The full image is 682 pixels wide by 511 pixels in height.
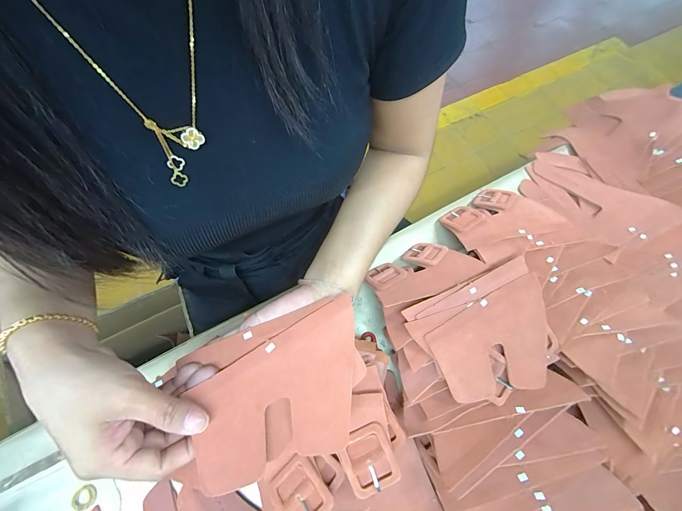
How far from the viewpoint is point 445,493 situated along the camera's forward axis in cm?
29.0

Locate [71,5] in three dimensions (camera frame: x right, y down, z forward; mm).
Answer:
(-115, -107, 124)

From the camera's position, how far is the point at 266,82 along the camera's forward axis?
166 mm

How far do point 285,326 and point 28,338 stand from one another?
17.3 cm

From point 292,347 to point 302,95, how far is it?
19.3 cm

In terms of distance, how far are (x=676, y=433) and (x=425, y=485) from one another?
0.265 m

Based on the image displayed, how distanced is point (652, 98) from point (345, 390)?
638 mm

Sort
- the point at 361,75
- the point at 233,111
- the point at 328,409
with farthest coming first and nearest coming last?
the point at 328,409, the point at 361,75, the point at 233,111

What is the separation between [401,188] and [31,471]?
495 millimetres

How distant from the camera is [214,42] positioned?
14.8 cm

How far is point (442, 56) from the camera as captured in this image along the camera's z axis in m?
0.229

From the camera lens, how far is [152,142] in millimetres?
168

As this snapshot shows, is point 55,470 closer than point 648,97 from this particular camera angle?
Yes

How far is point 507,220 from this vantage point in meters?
0.407

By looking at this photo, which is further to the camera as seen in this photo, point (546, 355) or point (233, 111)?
point (546, 355)

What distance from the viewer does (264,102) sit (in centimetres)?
17.3

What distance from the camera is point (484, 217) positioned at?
410 mm

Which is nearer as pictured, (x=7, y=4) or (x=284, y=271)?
(x=7, y=4)

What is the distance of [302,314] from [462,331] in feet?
0.577

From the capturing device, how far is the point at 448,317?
31.5 cm

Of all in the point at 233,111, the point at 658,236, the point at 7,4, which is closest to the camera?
the point at 7,4

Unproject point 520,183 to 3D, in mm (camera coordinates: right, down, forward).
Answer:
(297, -119, 480)

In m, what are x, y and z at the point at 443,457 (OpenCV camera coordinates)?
(0.106, 0.208, 0.297)
